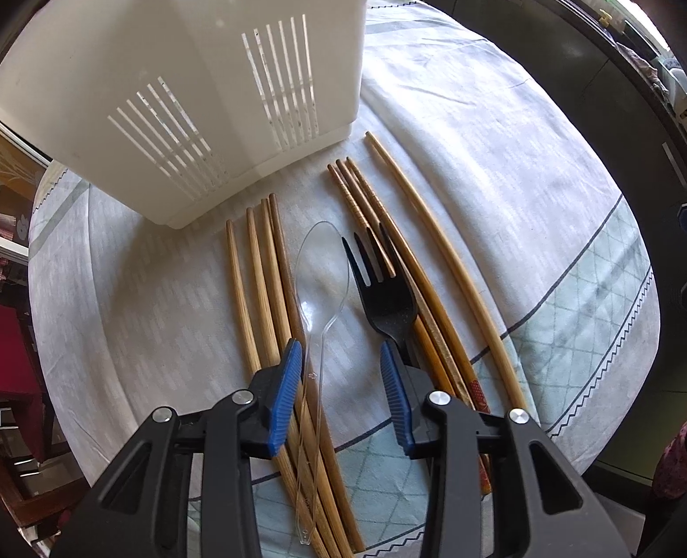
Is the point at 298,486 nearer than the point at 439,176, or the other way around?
the point at 298,486

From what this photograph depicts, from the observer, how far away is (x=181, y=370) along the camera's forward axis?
131 millimetres

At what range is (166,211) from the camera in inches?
4.82

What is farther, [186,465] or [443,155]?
[443,155]

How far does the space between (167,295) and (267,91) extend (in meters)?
0.13

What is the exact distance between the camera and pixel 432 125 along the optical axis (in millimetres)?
160

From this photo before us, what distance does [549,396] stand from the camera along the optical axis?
12.7 cm

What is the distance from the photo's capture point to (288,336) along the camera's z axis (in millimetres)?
132

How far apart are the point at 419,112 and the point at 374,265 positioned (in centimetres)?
12.1

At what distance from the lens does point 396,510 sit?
0.381 ft

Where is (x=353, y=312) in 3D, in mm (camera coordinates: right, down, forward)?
(5, 17, 138)

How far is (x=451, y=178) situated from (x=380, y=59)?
13.3 cm

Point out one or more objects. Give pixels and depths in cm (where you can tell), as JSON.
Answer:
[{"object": "black fork", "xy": [386, 296], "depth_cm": 13.5}, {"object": "white slotted utensil holder", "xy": [180, 94], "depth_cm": 6.6}, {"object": "clear plastic spoon", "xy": [320, 279]}]

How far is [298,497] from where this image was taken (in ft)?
0.38

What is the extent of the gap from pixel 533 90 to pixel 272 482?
40.1 centimetres

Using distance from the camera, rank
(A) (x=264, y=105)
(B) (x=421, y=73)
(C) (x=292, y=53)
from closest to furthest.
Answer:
1. (C) (x=292, y=53)
2. (A) (x=264, y=105)
3. (B) (x=421, y=73)

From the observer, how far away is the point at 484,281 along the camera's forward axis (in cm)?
14.2

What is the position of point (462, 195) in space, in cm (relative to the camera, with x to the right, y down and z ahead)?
(7.3, -5.1, 14.9)
